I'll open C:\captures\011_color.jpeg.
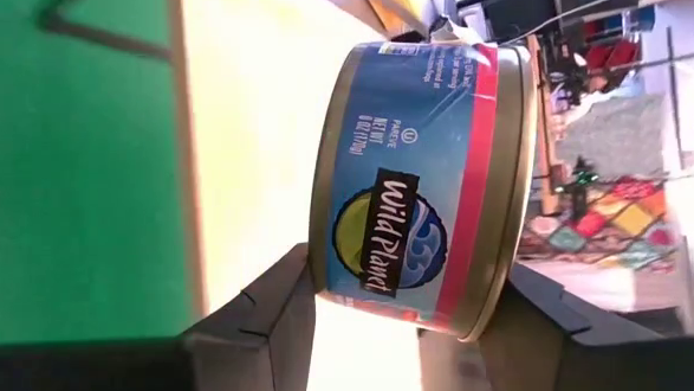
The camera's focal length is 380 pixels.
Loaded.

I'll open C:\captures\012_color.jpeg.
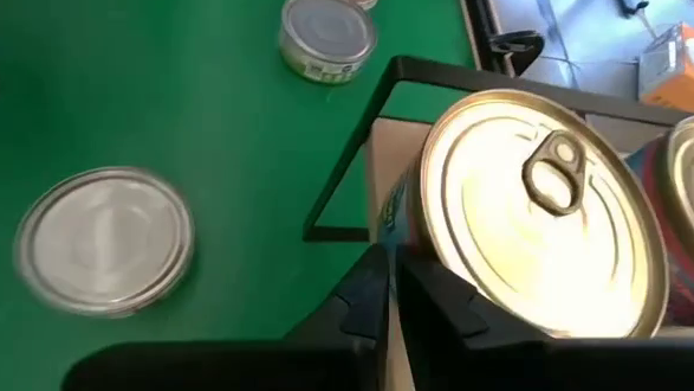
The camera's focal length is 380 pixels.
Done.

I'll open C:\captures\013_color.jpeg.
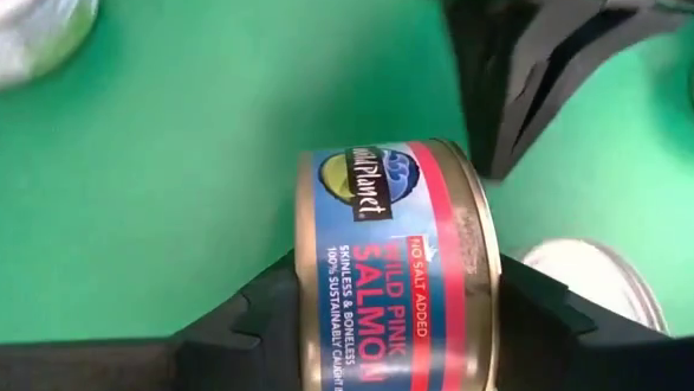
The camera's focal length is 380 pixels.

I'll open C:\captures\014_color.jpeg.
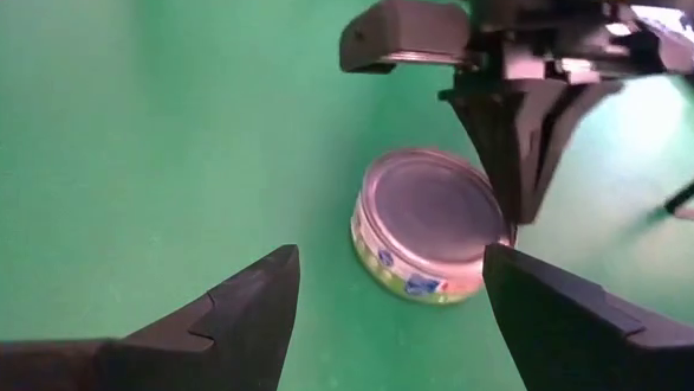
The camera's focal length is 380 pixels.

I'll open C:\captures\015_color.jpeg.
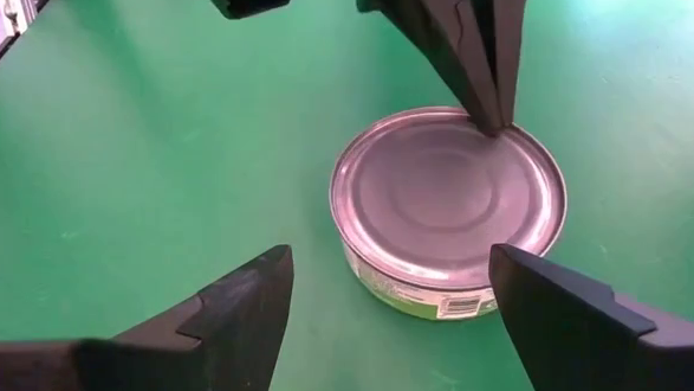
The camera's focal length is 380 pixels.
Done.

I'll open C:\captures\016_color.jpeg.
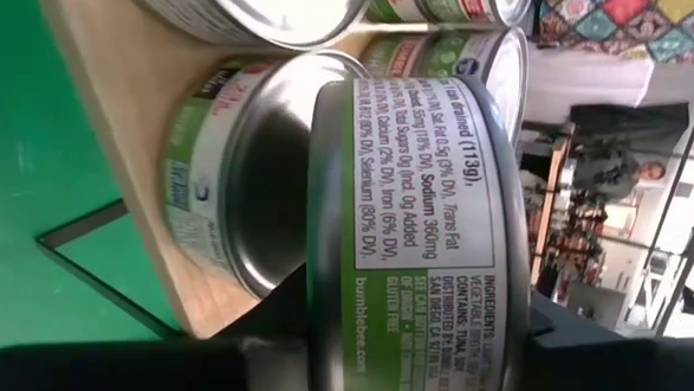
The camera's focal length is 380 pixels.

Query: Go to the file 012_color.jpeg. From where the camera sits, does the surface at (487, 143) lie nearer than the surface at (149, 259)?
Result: Yes.
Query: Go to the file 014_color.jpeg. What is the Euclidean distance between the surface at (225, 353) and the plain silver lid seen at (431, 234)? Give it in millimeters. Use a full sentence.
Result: Taking depth into account, the surface at (225, 353) and the plain silver lid seen at (431, 234) are 139 mm apart.
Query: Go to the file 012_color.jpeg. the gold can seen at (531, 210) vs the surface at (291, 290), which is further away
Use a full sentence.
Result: Between the gold can seen at (531, 210) and the surface at (291, 290), the one lying at greater depth is the surface at (291, 290).
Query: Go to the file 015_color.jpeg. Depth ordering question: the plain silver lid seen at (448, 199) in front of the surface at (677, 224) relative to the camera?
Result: Yes.
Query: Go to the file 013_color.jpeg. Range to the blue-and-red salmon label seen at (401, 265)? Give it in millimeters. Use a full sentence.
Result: The blue-and-red salmon label seen at (401, 265) appears at a camera distance of 81 mm.
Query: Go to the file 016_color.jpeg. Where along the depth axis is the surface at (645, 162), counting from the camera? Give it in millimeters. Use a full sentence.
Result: Relative to the camera, the surface at (645, 162) sits at a depth of 3332 mm.
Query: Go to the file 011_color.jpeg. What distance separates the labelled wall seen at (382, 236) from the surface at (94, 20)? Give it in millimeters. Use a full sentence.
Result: Taking depth into account, the labelled wall seen at (382, 236) and the surface at (94, 20) are 303 mm apart.
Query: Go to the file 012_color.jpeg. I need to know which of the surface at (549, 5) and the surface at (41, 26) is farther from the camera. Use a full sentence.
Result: From the camera's viewpoint, the farther of the surface at (549, 5) and the surface at (41, 26) is the surface at (549, 5).
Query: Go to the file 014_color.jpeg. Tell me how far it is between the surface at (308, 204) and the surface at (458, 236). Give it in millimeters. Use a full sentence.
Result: The surface at (308, 204) and the surface at (458, 236) are 89 mm apart.
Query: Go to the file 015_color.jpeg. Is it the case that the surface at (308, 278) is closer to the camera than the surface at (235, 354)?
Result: No.
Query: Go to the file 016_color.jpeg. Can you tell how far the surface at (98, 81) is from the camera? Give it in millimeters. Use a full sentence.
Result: In camera coordinates, the surface at (98, 81) has a depth of 98 mm.
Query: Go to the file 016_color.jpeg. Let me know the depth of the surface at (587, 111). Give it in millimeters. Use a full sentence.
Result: The range from the camera to the surface at (587, 111) is 3643 mm.
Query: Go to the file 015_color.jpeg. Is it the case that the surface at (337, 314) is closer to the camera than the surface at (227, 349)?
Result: No.
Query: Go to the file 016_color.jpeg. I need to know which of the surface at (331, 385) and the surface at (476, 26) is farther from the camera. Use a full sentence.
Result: As for the surface at (331, 385) and the surface at (476, 26), the farther away is the surface at (476, 26).
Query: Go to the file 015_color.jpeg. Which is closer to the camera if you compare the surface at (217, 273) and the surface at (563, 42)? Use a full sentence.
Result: From the camera's viewpoint, the closer of the surface at (217, 273) and the surface at (563, 42) is the surface at (217, 273).
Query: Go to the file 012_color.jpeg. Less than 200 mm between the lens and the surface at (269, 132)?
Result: No.
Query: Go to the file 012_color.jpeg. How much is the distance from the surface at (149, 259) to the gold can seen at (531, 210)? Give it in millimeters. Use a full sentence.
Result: distance from the surface at (149, 259) to the gold can seen at (531, 210) is roughly 205 mm
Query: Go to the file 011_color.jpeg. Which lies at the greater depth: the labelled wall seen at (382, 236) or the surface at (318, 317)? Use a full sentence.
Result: Of the labelled wall seen at (382, 236) and the surface at (318, 317), the more distant from the viewpoint is the surface at (318, 317).
